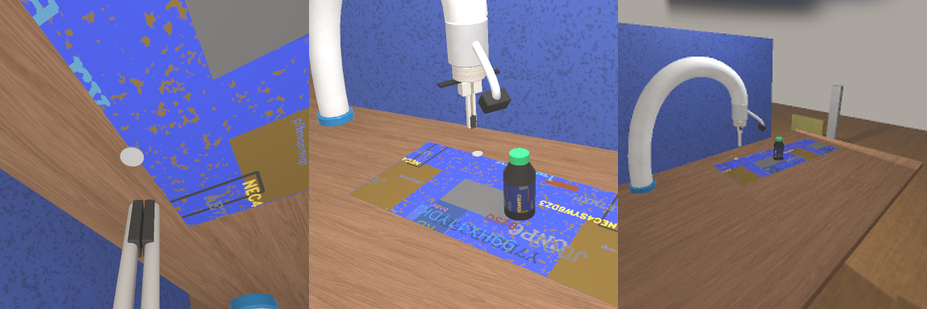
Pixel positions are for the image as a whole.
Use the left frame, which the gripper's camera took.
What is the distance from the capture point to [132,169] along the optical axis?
0.199m

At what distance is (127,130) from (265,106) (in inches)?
4.41

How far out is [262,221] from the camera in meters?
0.244

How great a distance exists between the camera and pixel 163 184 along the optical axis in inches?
8.28

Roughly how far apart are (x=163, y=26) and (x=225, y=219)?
0.212m

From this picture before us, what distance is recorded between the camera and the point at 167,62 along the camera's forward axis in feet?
0.460

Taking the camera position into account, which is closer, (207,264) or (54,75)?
(54,75)

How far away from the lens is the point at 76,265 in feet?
1.650

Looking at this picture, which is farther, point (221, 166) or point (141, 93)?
point (221, 166)

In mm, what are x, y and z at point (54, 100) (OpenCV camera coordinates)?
(-76, -41, 159)

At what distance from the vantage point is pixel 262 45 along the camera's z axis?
5.18 inches

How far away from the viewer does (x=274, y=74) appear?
0.466ft

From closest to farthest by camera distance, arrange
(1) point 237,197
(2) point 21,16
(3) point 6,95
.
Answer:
(2) point 21,16, (3) point 6,95, (1) point 237,197

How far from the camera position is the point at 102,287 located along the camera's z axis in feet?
1.739

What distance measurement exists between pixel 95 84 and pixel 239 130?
12.0 centimetres

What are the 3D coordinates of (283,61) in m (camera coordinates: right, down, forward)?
(0.089, -0.064, 0.137)

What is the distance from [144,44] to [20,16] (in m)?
0.076
